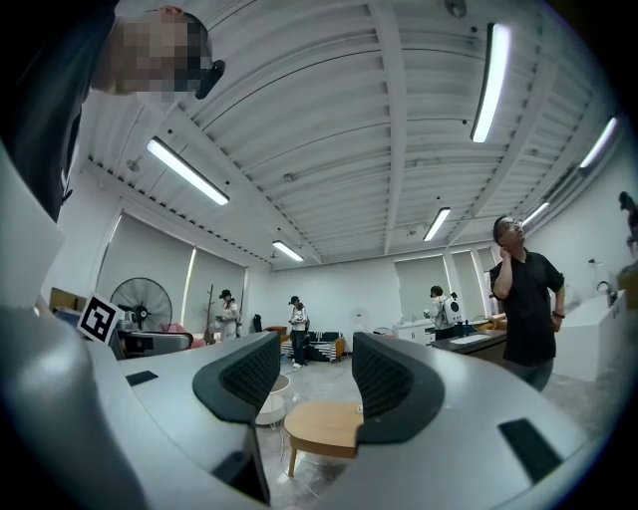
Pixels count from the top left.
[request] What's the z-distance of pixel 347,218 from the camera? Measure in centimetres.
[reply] ~274.2 cm
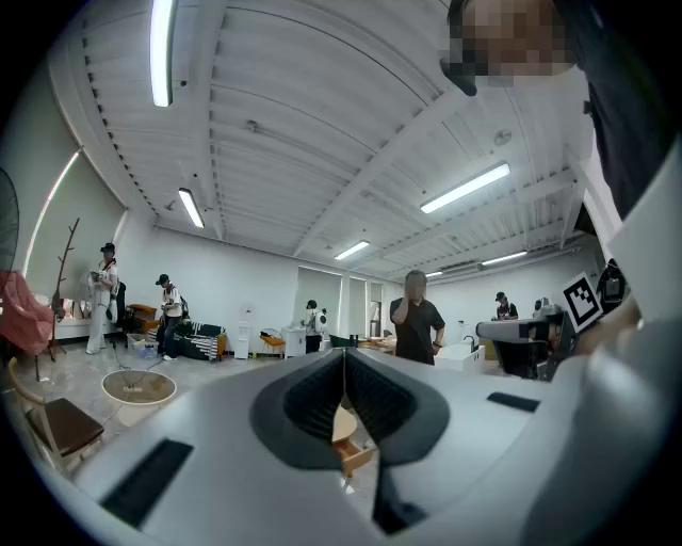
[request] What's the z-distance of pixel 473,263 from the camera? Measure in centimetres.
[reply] ~391.7 cm
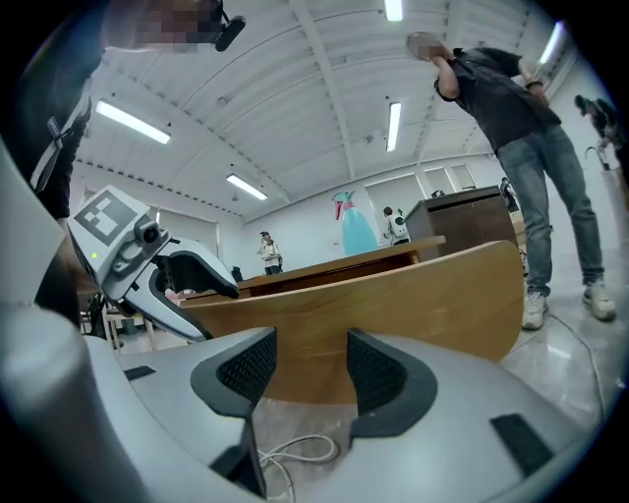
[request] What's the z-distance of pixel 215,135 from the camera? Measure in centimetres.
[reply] ~170.4 cm
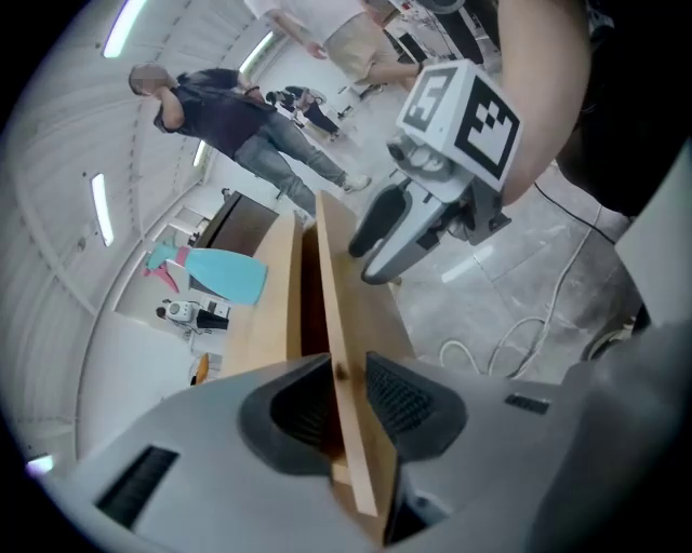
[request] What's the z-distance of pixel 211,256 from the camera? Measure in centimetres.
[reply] ~20.6 cm
